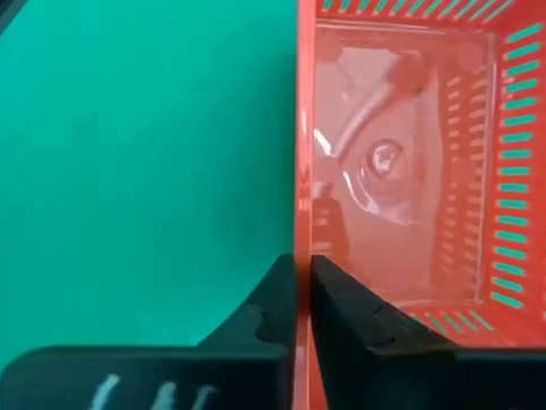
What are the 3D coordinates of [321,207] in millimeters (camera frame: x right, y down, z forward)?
(22, 1, 170)

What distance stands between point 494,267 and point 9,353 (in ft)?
0.744

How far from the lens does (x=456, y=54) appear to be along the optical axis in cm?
17.6

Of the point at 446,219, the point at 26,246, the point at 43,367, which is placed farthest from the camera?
the point at 446,219

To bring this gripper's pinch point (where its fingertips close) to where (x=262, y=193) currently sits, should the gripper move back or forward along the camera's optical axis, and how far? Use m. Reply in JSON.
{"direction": "forward", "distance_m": 0.060}

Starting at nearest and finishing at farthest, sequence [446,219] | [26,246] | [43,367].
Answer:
1. [43,367]
2. [26,246]
3. [446,219]

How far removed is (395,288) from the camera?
177 millimetres

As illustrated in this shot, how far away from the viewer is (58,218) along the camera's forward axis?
161 mm

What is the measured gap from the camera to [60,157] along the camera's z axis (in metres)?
0.161

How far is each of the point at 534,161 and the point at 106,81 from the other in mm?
194

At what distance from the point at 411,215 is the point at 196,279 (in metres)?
0.105

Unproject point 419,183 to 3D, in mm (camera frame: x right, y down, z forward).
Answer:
(69, -10, 177)

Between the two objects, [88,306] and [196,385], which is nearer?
[196,385]

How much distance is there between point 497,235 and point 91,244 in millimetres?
190

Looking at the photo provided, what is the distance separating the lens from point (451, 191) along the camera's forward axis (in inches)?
7.07

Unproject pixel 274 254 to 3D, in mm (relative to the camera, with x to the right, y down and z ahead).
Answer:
(1, 23, 169)

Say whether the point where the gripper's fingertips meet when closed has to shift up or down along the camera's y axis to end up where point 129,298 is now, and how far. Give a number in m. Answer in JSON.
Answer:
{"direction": "down", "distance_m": 0.023}

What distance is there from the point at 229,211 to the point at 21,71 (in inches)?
4.41

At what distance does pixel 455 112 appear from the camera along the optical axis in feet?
0.582

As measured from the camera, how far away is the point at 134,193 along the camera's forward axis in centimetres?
16.4

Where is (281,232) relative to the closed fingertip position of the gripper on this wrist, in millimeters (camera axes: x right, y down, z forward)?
(-4, -6, 61)

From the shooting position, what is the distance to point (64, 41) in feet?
0.535

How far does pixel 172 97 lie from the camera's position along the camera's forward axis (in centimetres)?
16.7

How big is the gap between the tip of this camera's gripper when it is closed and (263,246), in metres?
0.061

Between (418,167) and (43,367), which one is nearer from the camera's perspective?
(43,367)

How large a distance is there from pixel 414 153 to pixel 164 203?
0.119m

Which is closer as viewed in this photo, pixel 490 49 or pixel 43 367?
pixel 43 367
